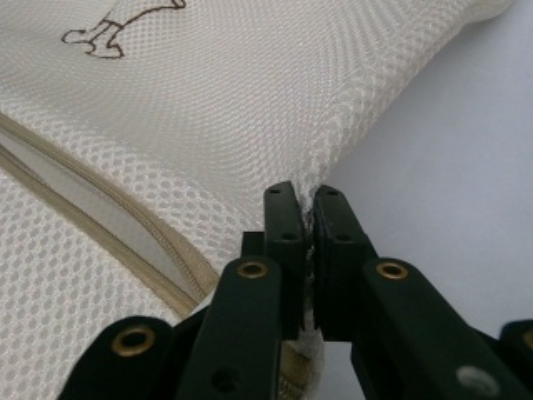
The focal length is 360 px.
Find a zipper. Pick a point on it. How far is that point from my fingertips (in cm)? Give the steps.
Where the fingertips would meet: pixel (297, 220), depth ~ 11.2 cm
Zipper: pixel (67, 179), depth ~ 12.7 cm
Ahead = object depth - fingertip depth = 12.7 - 11.2 = 1.5 cm
Right of the fingertips ~ -8.0 cm
Down from the fingertips ~ -1.4 cm
Distance = sqrt(ahead**2 + right**2 + down**2) = sqrt(1.5**2 + (-8.0)**2 + (-1.4)**2) = 8.3 cm
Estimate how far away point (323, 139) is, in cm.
10.7
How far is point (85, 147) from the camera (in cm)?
12.7
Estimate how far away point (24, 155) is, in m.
0.143
